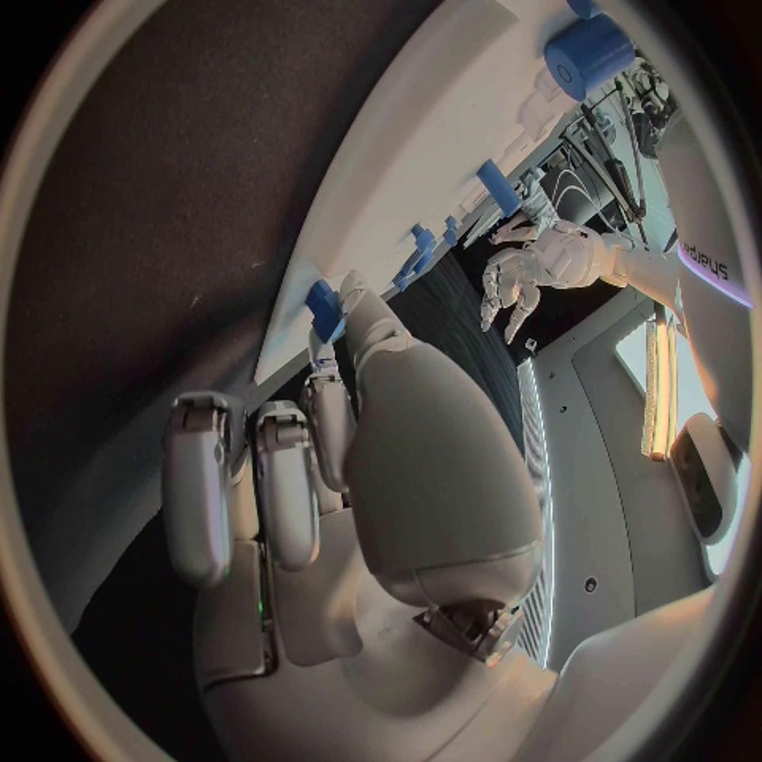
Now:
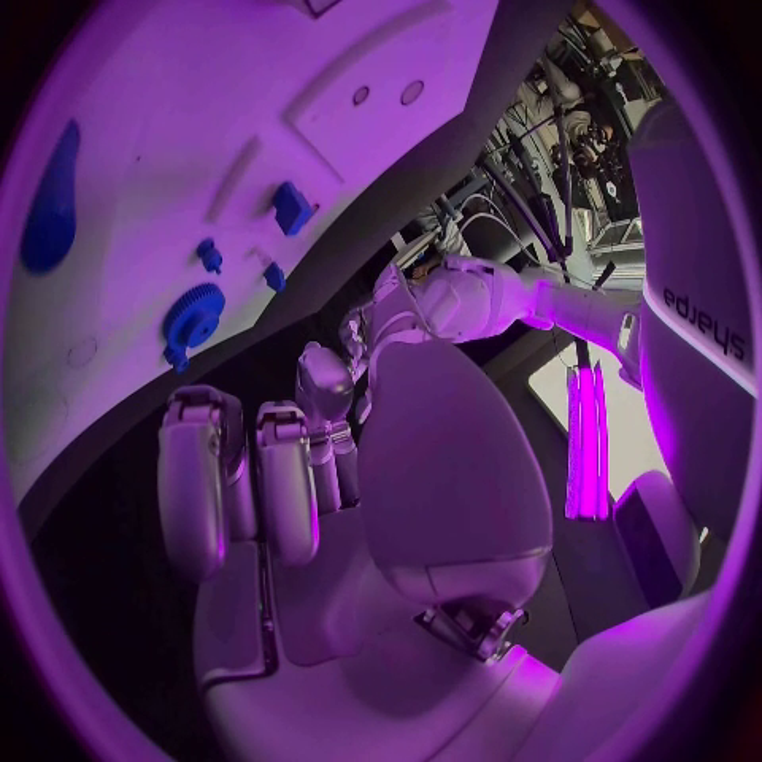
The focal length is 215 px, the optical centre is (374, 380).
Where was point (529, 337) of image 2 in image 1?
[616, 299]
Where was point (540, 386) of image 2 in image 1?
[626, 352]
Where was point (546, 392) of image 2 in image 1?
[632, 359]
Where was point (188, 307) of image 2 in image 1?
[420, 256]
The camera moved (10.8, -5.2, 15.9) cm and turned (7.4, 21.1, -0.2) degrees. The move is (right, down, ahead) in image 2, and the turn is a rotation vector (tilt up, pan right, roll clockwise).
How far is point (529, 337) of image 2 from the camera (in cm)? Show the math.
Same point in image 1: (616, 299)
Lens distortion: too large to triangulate
Depth by eye ≈ 245.2 cm
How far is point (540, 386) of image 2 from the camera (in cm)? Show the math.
Same point in image 1: (626, 352)
Lens distortion: too large to triangulate
Depth by eye ≈ 181.6 cm
